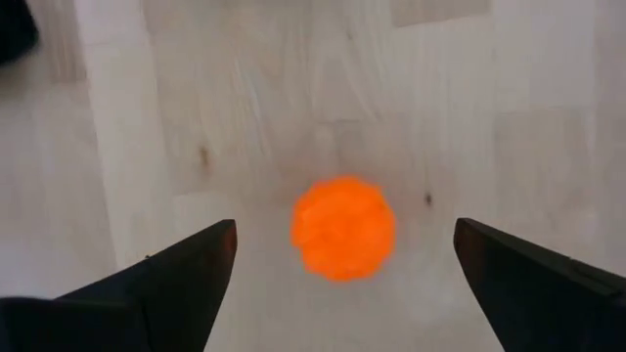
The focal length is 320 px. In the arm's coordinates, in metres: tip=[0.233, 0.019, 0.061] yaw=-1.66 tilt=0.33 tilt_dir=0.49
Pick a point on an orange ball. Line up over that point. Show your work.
Orange ball: at (343, 240)
Spot straight below the gripper: (355, 202)
Offset right in the picture ≈ -0.006 m
Offset up in the picture ≈ -0.021 m
Picture right, in the arm's axes = (cos(yaw), sin(yaw)) = (cos(-1.66), sin(-1.66)) = (-0.089, -0.996)
Picture up, in the arm's axes = (-sin(yaw), cos(yaw)) = (0.996, -0.089)
Move = offset right × picture right + offset up × picture up = -0.006 × (-0.089, -0.996) + (-0.021) × (0.996, -0.089) = (-0.020, 0.008) m
Goal = tip + move = (0.233, 0.019) + (-0.020, 0.008) = (0.213, 0.027) m
Length of the move = √((-0.020)² + 0.008²) = 0.022 m
Lined up to begin with (within 0.02 m)? 0.022 ≥ 0.02, so no
